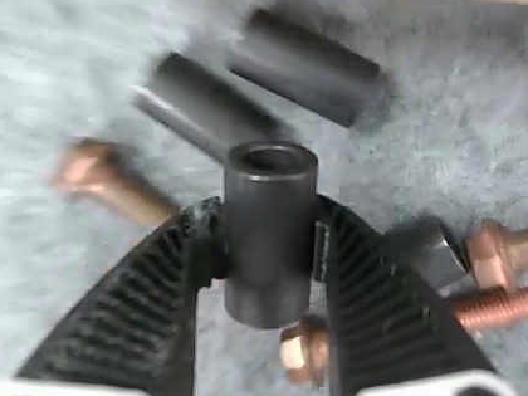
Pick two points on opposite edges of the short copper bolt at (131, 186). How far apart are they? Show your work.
Real span: about 3.5 cm
Edge pixels: (64, 157), (173, 205)
Span in the image = sqrt((173 - 64)^2 + (205 - 157)^2) = 119 px
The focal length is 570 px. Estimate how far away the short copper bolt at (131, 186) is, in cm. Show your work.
Distance = focal length * real span / span in the image = 570 * 3.5 / 119 = 16.8 cm
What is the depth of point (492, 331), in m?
0.17
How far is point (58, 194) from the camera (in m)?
0.18
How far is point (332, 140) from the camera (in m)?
0.16
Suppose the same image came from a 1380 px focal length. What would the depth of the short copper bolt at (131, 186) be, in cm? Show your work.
Distance = focal length * real span / span in the image = 1380 * 3.5 / 119 = 40.6 cm
